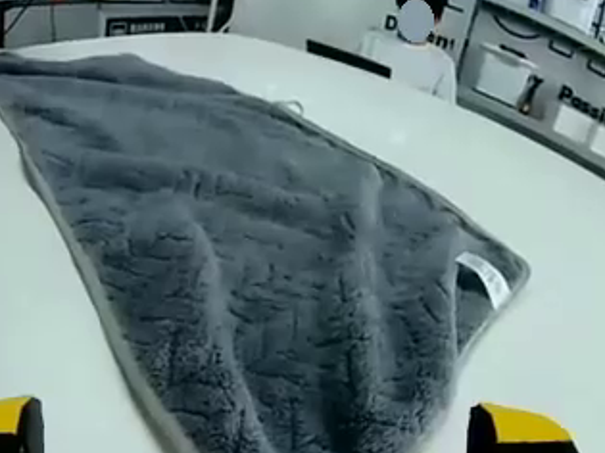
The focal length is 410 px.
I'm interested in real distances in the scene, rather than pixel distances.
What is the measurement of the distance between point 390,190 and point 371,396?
0.813 feet

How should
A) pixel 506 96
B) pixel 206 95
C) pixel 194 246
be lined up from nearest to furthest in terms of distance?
pixel 194 246 < pixel 206 95 < pixel 506 96

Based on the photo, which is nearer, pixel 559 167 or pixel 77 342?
pixel 77 342

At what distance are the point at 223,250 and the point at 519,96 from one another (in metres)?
2.100

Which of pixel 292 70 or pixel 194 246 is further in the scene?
pixel 292 70

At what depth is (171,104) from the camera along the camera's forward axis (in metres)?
0.445

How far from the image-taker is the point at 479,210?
1.431ft

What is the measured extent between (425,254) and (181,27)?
2.719m

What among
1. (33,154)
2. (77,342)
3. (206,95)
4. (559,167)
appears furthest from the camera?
(559,167)

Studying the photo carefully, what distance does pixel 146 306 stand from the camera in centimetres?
19.1

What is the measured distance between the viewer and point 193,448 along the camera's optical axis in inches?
5.27

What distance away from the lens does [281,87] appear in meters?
0.696

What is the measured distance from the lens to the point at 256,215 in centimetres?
29.6

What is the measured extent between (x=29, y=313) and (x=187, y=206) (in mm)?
135

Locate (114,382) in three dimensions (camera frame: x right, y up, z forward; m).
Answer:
(-0.086, -0.074, 0.164)

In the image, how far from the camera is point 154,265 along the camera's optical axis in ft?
0.707

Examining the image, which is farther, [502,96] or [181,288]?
[502,96]

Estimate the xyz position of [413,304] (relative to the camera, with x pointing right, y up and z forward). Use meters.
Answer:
(0.066, -0.046, 0.230)

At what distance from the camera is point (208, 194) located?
30.1 centimetres

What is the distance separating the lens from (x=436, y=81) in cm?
160.5

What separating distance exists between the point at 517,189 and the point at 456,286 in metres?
0.362

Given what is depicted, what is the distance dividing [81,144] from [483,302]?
14.34 inches

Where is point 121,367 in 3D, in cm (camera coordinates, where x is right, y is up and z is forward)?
(-8.5, -6.9, 17.2)
